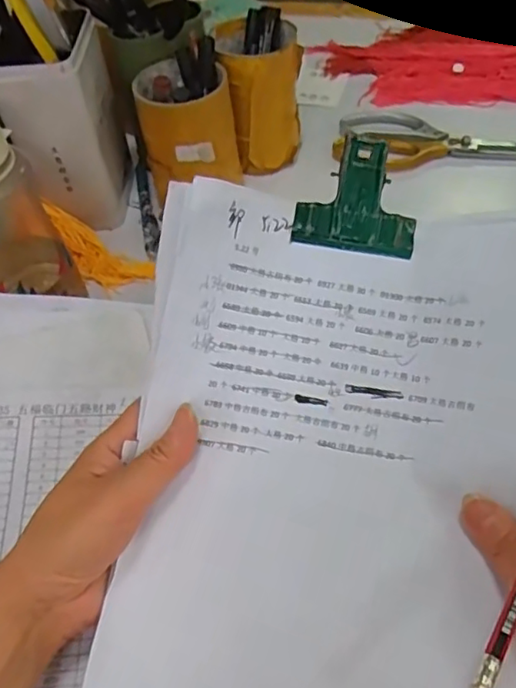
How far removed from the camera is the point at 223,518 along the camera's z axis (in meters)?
0.330

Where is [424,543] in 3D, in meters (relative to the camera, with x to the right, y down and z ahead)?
(0.087, 0.105, 0.313)

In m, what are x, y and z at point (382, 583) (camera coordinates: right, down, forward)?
(0.065, 0.124, 0.312)

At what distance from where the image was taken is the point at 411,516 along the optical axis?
1.048 feet

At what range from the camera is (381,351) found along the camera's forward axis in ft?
1.111

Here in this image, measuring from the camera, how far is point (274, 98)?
55.8 cm

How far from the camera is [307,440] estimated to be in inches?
13.14

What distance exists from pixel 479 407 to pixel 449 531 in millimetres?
66

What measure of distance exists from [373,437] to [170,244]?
15.4 cm

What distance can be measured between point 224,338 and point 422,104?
455mm

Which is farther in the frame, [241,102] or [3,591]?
[241,102]

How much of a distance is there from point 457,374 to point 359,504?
0.088m

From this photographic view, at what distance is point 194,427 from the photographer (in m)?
0.325

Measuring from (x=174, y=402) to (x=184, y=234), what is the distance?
9.3 centimetres

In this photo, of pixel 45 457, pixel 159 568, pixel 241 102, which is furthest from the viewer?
pixel 241 102

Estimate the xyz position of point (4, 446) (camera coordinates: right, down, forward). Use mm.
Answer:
(-173, 70, 412)

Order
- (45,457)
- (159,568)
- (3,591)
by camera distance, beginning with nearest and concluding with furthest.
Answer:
(3,591), (159,568), (45,457)

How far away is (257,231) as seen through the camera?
34.0 centimetres

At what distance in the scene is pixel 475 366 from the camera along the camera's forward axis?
1.048 ft

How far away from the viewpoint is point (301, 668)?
0.307 meters

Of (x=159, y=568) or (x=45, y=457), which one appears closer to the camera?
(x=159, y=568)

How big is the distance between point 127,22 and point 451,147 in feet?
1.076

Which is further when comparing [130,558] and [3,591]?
[130,558]
